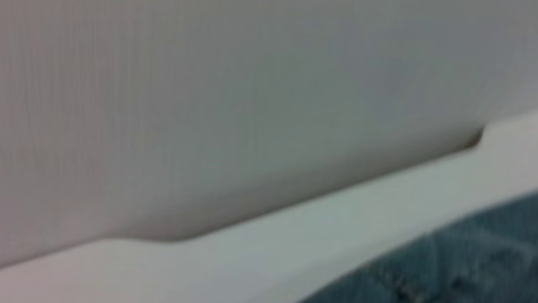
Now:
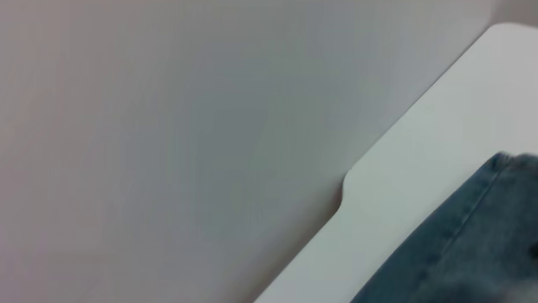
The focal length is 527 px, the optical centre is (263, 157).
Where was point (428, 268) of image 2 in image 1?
out of view
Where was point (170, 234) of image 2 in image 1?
[354, 69]
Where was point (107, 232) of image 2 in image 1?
[320, 20]
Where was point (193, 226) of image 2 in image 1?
[373, 76]
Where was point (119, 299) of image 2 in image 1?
[285, 104]
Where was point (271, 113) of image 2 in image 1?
[496, 4]
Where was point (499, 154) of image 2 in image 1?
out of view
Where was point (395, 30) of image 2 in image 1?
out of view
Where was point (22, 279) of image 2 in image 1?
[241, 12]
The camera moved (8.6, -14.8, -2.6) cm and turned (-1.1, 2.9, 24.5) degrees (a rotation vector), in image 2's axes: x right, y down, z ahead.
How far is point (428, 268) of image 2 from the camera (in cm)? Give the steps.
In image 1: out of view, so can't triangulate
Estimated depth ≈ 48.3 cm
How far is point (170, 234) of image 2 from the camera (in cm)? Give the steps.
In image 1: (354, 69)
Lens distortion: small
Without the rotation = (354, 69) rotated by (1.1, -2.9, -24.5) degrees = (281, 35)
Shift in y = 35 − 234 = -199 px
Pixels from centre = 35 − 157 = -122 px
Depth = (focal length × move down − pixels from centre × move ahead) ÷ shift = (527 × (-14.8) − (-122) × (-2.6)) ÷ (-199) = (-7799.6 − 317.2) ÷ (-199) = -8116.8 ÷ (-199) = 40.8 cm
